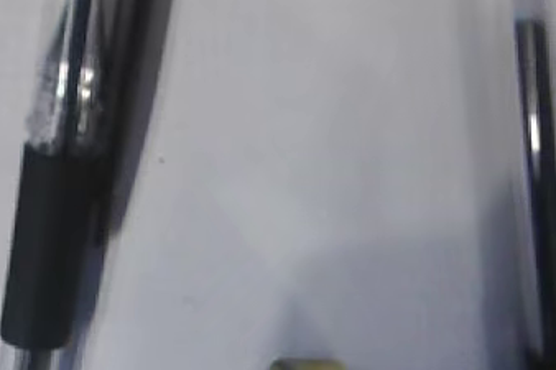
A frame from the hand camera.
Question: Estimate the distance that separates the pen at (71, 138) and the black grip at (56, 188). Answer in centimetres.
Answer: 0.7 cm

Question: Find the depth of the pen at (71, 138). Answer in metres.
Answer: 0.112 m

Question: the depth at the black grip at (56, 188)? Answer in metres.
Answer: 0.113 m

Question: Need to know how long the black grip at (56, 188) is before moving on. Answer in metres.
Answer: 0.029 m

